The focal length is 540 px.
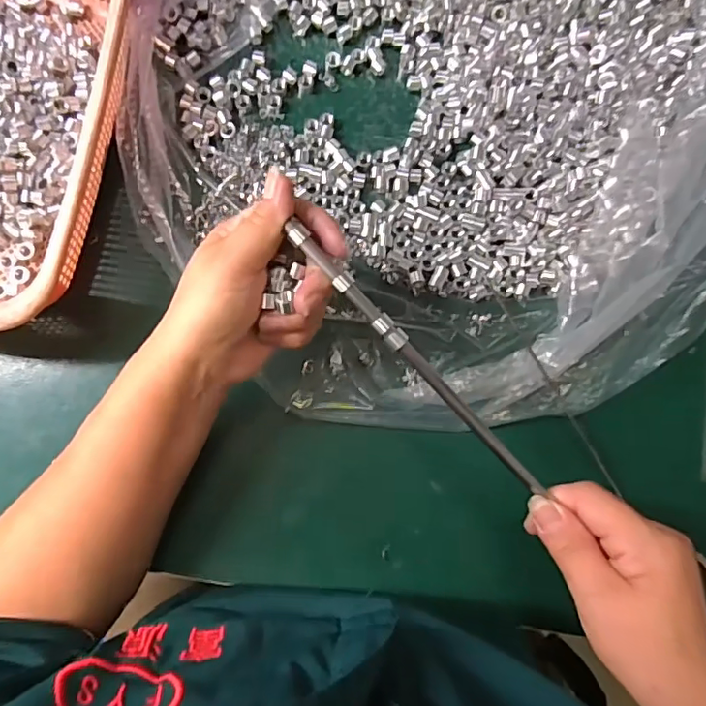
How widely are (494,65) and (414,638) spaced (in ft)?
1.281

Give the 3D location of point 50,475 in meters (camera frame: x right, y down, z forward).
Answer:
(-0.175, 0.070, 0.303)

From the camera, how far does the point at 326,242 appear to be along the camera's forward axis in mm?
296

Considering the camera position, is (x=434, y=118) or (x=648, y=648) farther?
(x=434, y=118)

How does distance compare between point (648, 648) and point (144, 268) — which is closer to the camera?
point (648, 648)

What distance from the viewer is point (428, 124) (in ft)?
1.333

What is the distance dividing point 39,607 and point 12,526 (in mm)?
49

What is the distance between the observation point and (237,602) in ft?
0.892

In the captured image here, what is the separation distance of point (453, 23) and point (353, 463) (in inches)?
13.48

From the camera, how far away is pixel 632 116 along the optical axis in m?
0.396

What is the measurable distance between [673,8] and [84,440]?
1.611ft

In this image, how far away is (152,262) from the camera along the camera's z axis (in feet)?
1.247

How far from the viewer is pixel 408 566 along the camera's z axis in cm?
38.3

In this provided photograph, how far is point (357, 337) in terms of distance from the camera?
393 mm

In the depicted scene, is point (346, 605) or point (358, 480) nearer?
point (346, 605)

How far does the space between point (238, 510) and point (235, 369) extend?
11.7cm

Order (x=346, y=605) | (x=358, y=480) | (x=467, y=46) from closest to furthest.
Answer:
(x=346, y=605) < (x=358, y=480) < (x=467, y=46)

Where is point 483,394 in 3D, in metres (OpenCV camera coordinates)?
(0.092, 0.028, 0.392)

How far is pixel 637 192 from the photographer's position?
0.400m

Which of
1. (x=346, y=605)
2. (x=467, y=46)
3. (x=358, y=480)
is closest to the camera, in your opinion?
(x=346, y=605)

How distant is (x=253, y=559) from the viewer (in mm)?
366

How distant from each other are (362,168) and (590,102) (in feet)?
0.572

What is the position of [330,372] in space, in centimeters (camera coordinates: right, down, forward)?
(-1.7, 1.2, 38.6)
